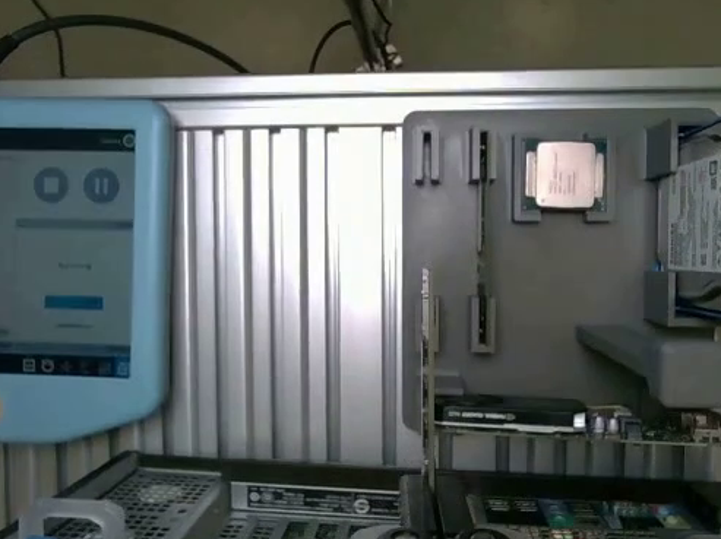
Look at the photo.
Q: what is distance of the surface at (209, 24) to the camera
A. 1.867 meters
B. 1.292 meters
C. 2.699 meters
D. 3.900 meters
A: B.
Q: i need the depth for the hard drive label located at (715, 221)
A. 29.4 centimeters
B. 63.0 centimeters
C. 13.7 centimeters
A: A.
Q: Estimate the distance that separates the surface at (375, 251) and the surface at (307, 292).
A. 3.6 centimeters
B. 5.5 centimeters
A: B.
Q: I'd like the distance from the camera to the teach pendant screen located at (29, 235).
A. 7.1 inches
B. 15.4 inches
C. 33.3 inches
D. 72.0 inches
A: B.
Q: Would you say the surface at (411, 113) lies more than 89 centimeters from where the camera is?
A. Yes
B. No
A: B.
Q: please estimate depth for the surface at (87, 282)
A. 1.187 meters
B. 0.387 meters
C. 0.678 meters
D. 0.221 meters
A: B.
